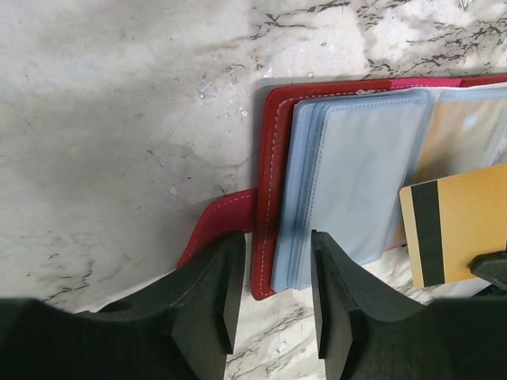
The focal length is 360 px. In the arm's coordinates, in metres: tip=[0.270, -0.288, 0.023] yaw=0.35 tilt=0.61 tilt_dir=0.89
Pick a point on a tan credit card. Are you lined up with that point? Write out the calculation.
Tan credit card: pixel (456, 214)
Where the gripper would land if lowered vertically: (272, 234)
Error right in the image ≈ 0.097 m
Error up in the image ≈ -0.012 m (measured parallel to the ground, though from here the point appears above the landing spot)
Image right, in the arm's axes = (cos(yaw), sin(yaw)) = (cos(0.35), sin(0.35)) = (0.939, 0.343)
Image up, in the arm's axes = (-sin(yaw), cos(yaw)) = (-0.343, 0.939)
Move = error right * image right + error up * image up = 0.097 * (0.939, 0.343) + (-0.012) * (-0.343, 0.939) = (0.095, 0.022) m
Target = tip + move = (0.270, -0.288) + (0.095, 0.022) = (0.365, -0.266) m
Length of the move = sqrt(0.095^2 + 0.022^2) = 0.098 m
Lined up (within 0.02 m)? 0.098 >= 0.02, so no
